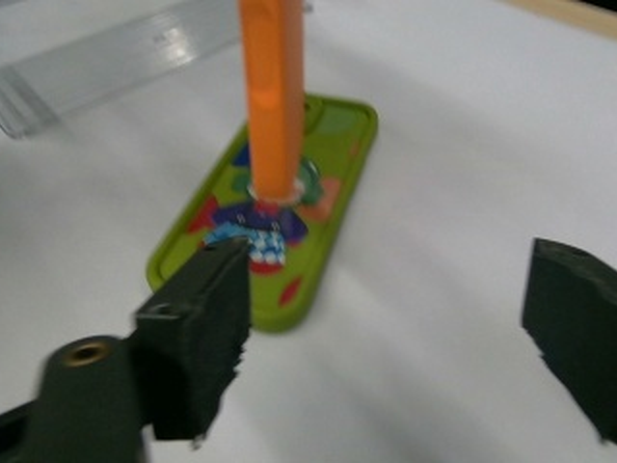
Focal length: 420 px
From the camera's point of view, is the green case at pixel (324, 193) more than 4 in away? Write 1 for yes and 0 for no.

1

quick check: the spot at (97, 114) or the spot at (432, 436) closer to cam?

the spot at (432, 436)

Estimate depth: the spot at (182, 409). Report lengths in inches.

approximately 2.8 in

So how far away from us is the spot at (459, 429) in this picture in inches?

approximately 5.9 in

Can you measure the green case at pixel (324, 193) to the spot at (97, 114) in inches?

approximately 7.1 in

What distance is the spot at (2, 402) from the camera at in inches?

approximately 7.0 in

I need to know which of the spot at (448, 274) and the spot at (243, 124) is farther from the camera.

the spot at (243, 124)

